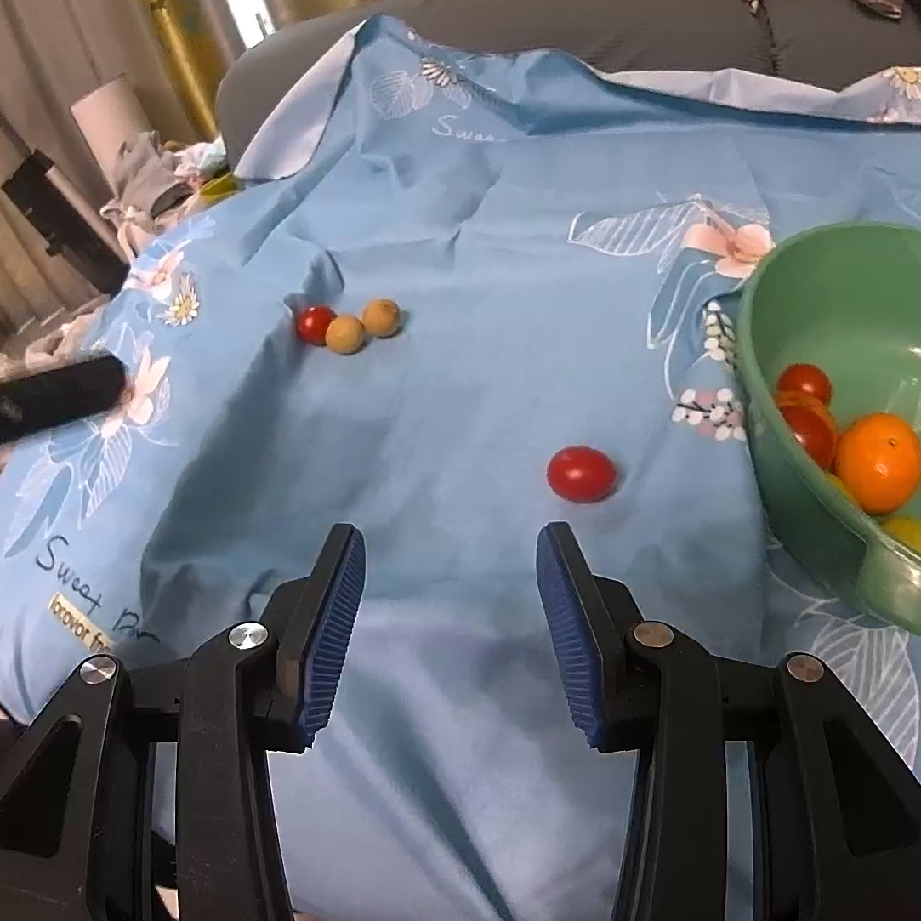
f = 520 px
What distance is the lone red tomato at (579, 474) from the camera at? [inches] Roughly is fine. 9 in
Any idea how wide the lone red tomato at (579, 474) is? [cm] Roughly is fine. 3 cm
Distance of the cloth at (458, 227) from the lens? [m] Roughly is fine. 0.37 m
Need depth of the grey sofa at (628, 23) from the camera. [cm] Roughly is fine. 47 cm
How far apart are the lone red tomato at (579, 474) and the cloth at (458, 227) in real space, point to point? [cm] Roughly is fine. 22 cm
